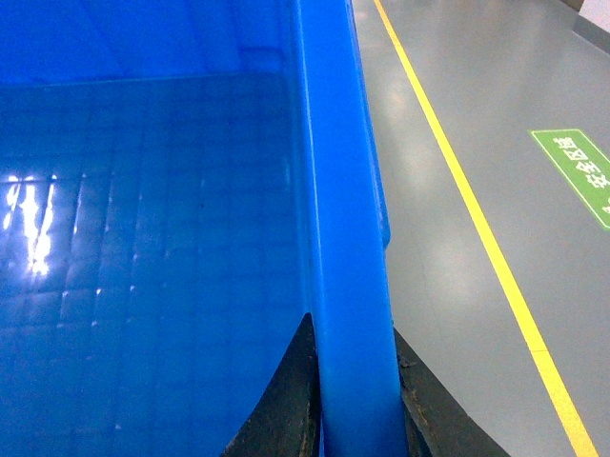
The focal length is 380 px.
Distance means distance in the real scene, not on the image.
A straight line from the spot at pixel column 27, row 324 to the spot at pixel column 117, row 168 would be 0.116 m long.
In this photo, of the spot at pixel column 565, row 396 and the spot at pixel column 118, row 273, the more distant one is the spot at pixel column 565, row 396.
In camera coordinates, the spot at pixel column 508, row 296 has a depth of 1.318 m.
From the viewpoint of this photo, the spot at pixel column 335, row 127 is 0.094 m away.
A string stretched from the spot at pixel column 397, row 412 to the spot at pixel column 118, row 273 would measure 0.219 m.
The spot at pixel column 117, row 168 appears at a camera distance of 0.264 m.
The distance from the spot at pixel column 335, row 127 to the spot at pixel column 508, row 296 is 1.417 m.
The distance between the lens and the spot at pixel column 397, row 412 is 0.070 m.
